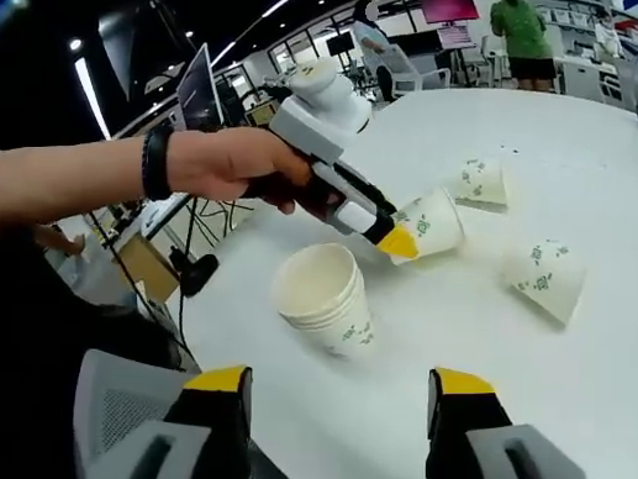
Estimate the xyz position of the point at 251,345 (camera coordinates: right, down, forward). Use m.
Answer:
(-0.089, 0.134, 0.305)

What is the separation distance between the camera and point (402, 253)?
0.235 m

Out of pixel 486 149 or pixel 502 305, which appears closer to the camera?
pixel 502 305

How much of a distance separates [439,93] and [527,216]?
83.8 cm

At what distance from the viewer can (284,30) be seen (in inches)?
166.15

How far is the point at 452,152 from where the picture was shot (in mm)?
454

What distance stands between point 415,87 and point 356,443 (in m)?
2.200

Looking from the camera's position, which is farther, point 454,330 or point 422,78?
point 422,78

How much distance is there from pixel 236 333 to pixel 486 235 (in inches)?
14.07

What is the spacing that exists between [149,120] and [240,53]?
2466 mm

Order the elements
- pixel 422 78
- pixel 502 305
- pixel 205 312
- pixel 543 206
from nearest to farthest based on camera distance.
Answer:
pixel 502 305 → pixel 543 206 → pixel 205 312 → pixel 422 78

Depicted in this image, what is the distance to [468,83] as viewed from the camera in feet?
7.160

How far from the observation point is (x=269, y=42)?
15.047ft

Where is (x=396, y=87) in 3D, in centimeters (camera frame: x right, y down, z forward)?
(65.1, -133.6, 189.7)

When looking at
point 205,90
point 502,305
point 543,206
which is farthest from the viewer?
point 205,90

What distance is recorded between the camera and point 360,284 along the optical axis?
19.8cm

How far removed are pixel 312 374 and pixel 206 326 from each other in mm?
213

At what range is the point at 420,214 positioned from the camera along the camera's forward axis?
0.817 ft

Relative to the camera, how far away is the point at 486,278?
23.4cm

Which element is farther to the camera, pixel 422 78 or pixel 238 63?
pixel 238 63

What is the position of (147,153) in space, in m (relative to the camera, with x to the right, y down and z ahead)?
(-0.140, -0.069, 0.168)

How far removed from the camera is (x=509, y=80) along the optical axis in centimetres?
196.9

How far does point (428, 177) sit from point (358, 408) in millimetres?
383
